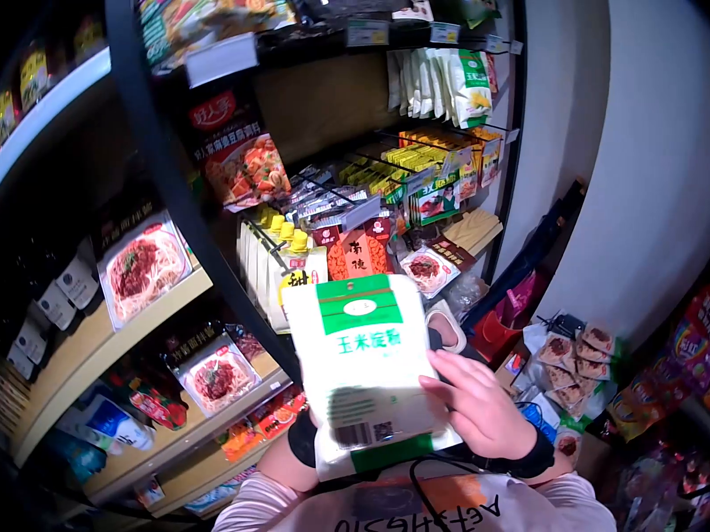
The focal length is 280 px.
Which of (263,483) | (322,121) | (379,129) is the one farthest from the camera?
(379,129)

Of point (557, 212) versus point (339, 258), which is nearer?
point (339, 258)

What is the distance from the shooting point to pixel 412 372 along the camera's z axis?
9.92 inches

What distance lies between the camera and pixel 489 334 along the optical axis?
1.040 m

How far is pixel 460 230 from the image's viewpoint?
2.992 ft

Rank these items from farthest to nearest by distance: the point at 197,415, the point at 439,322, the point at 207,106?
the point at 439,322
the point at 197,415
the point at 207,106

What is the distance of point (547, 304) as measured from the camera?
0.808 metres

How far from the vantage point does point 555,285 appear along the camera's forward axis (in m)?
0.771

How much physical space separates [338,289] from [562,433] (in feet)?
2.834

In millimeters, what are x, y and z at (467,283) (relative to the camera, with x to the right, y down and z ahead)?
(543, 85, 1246)

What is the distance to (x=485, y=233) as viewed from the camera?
0.908 metres

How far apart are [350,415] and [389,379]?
0.051 m

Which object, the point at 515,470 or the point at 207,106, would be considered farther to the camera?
the point at 207,106

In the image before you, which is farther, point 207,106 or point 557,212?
point 557,212

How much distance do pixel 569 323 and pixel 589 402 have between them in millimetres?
300

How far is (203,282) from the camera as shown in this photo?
12.20 inches

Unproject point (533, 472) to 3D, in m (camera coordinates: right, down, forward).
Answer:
(0.230, 0.274, 0.222)

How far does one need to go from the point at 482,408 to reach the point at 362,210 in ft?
1.108

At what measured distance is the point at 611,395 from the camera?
51.1cm

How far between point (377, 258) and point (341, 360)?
0.975ft

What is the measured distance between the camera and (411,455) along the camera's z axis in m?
0.219

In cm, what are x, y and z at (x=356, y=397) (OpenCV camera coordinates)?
(0.0, 11.9, 22.8)

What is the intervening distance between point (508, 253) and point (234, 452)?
134.6 cm
